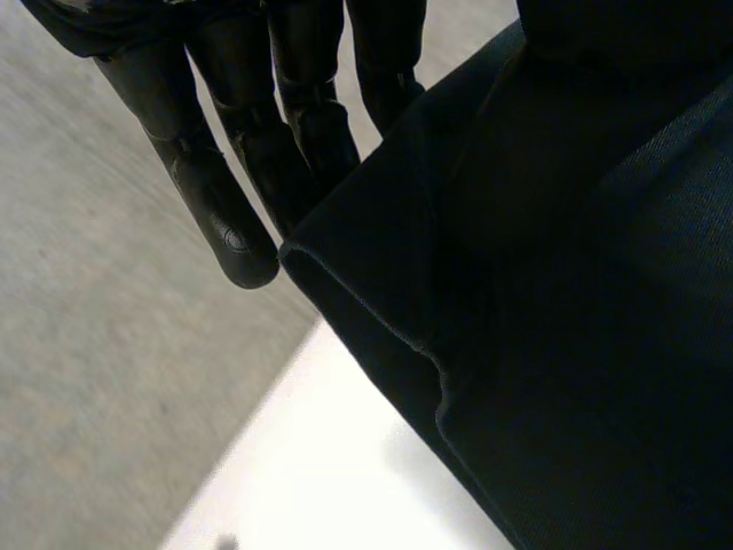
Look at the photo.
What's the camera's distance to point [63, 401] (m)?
0.513 m

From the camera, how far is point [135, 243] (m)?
0.550 m

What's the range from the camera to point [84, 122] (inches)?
20.9 in

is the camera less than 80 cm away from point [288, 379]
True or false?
true

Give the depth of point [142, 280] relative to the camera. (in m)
0.552 m

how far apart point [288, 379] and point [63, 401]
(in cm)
25.8 cm

